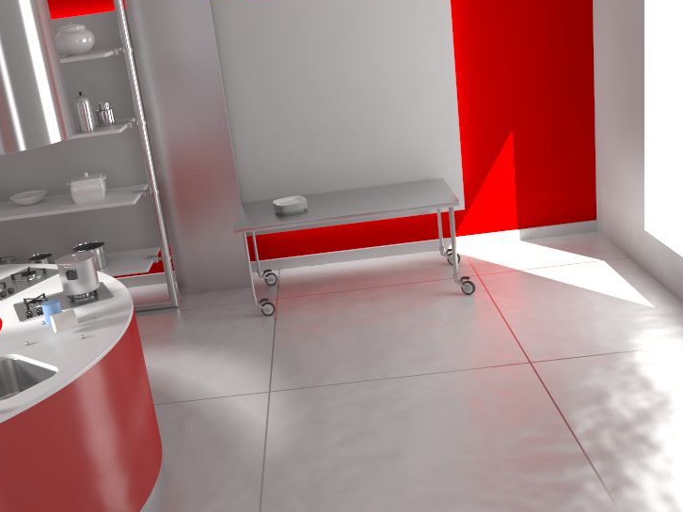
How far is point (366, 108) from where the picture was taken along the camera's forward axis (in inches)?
245

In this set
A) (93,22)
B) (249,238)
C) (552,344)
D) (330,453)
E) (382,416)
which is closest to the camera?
(330,453)

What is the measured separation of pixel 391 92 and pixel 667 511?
3673 mm

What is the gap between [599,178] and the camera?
264 inches

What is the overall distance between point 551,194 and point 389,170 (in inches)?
55.2

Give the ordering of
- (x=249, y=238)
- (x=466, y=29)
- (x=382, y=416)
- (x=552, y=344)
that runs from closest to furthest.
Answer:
(x=382, y=416) < (x=552, y=344) < (x=466, y=29) < (x=249, y=238)

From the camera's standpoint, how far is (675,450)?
3.86 m

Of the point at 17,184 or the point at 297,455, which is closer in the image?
the point at 297,455

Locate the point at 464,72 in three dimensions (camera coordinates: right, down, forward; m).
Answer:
(0.94, -1.41, 6.48)

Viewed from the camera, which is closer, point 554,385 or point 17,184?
point 554,385

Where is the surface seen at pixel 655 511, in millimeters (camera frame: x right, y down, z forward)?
(1268, 1037, 3462)

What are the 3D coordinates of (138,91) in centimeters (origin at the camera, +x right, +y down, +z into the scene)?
(-143, -116, 580)

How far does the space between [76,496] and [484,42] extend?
15.1 ft

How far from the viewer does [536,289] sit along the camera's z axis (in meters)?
5.86

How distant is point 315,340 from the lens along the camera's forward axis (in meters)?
5.44

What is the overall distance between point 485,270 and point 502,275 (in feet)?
0.61

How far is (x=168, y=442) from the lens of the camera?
4.37m

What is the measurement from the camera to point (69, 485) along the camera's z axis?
3198 mm

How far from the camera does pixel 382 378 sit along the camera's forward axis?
4.83 meters

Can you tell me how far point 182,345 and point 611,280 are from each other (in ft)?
9.75

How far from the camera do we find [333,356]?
17.0ft

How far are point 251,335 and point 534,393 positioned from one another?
2.00 meters

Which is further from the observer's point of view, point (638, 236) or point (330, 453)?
point (638, 236)
